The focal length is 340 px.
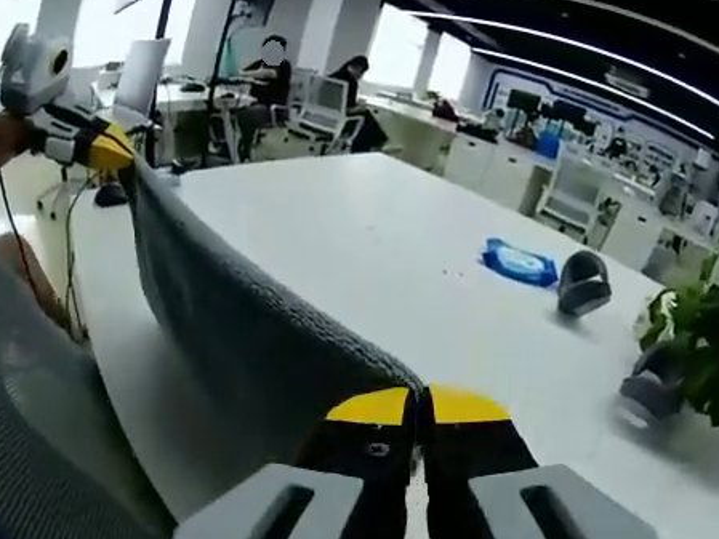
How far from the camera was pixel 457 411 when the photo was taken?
9.0cm

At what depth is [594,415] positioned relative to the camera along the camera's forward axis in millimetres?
366

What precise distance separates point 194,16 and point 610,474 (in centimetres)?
519.8

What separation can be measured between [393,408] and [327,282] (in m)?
0.457

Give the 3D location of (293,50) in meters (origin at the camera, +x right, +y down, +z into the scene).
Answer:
(-1.102, -3.220, 4.237)

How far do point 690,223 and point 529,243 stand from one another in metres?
2.946

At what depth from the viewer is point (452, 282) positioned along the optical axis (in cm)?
61.8

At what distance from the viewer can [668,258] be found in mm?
2371

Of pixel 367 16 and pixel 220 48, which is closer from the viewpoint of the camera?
pixel 220 48

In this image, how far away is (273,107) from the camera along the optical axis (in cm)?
273.3

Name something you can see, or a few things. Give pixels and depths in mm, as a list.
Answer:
- table (357, 248): 658 mm
- grey roll (582, 282): 517 mm
- blue packet (519, 263): 682 mm

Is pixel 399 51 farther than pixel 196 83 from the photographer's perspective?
Yes

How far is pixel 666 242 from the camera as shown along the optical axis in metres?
2.364

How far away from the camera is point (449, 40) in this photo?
515.1 cm

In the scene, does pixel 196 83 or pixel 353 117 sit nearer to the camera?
pixel 196 83

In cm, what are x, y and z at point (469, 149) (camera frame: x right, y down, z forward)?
(95.2, -104.7, 270.8)

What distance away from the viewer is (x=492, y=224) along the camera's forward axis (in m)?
0.913

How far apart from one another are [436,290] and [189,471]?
47.7 cm
